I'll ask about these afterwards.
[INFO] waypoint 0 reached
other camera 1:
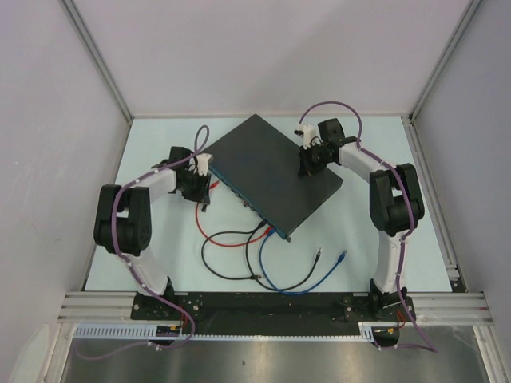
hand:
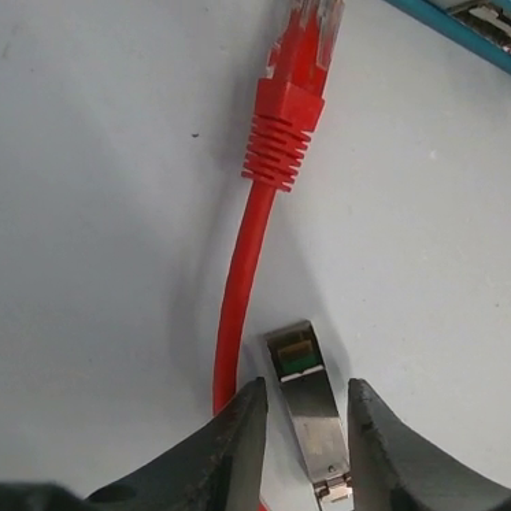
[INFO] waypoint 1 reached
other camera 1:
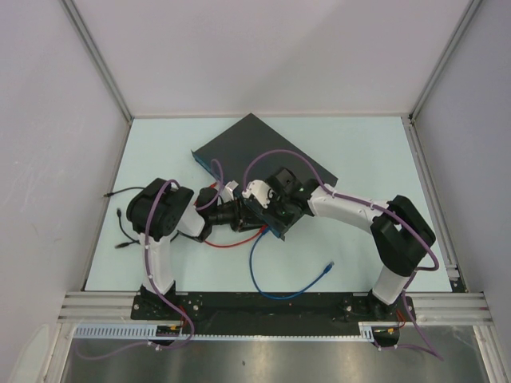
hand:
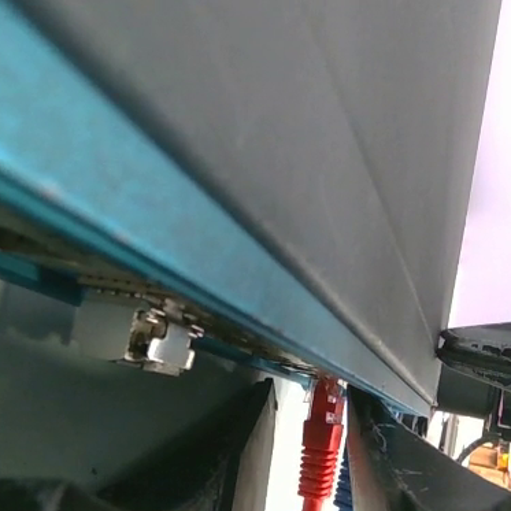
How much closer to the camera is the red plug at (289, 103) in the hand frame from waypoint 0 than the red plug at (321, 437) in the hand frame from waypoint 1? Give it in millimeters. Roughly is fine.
38
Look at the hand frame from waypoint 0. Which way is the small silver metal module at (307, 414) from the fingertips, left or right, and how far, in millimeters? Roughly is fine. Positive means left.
-1
